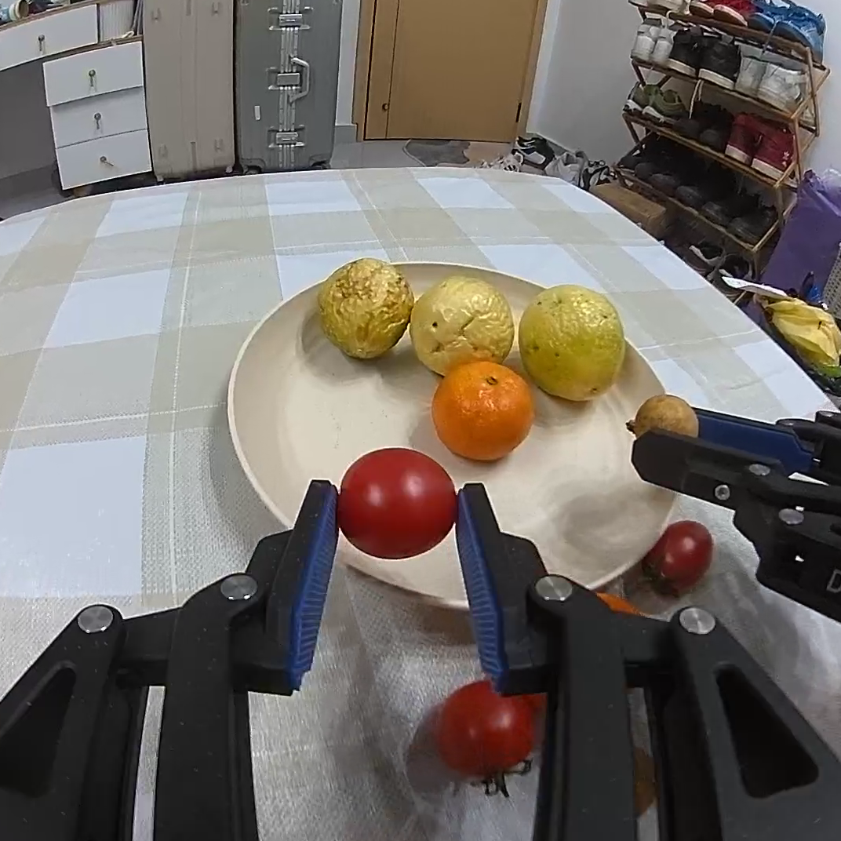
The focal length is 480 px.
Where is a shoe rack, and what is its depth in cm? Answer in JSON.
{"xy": [785, 198], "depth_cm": 131.7}
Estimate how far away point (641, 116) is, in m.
1.851
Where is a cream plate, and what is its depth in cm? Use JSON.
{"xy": [306, 411], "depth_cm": 25.9}
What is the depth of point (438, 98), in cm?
287.6
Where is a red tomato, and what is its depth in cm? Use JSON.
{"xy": [398, 500], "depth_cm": 10.3}
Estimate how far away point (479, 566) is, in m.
0.085
